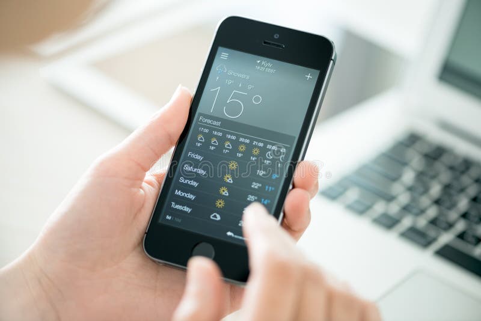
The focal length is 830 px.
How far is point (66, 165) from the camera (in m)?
0.49
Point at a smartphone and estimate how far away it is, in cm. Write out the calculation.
Position in the image: (239, 141)
Endpoints: (181, 267), (290, 29)
Size in pixels = √((290 - 181)² + (267 - 29)²) = 262 px
Real size ≈ 13.0 cm
Distance from the camera = focal length × real size / size in pixels = 830 × 13.0 / 262 = 41.2 cm
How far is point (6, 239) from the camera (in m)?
0.45
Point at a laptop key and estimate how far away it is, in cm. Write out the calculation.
Position in the image: (370, 187)
Endpoints: (349, 176), (393, 199)
Size in pixels = √((393 - 349)² + (199 - 176)²) = 50 px
Real size ≈ 2.9 cm
Distance from the camera = focal length × real size / size in pixels = 830 × 2.9 / 50 = 48.1 cm
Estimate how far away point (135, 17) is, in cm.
61.9
